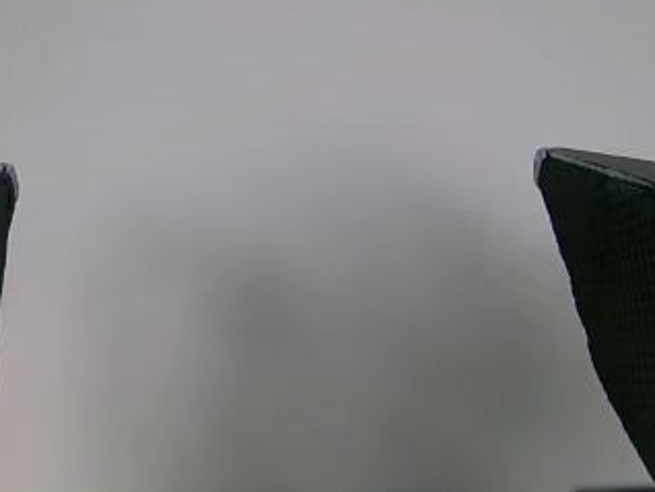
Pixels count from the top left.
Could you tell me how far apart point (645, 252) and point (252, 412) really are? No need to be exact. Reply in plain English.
approx 10 centimetres
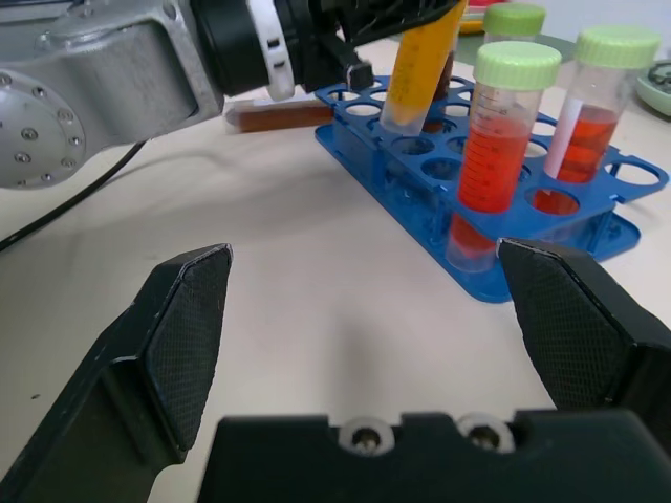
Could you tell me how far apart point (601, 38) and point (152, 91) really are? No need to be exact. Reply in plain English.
approx 20 centimetres
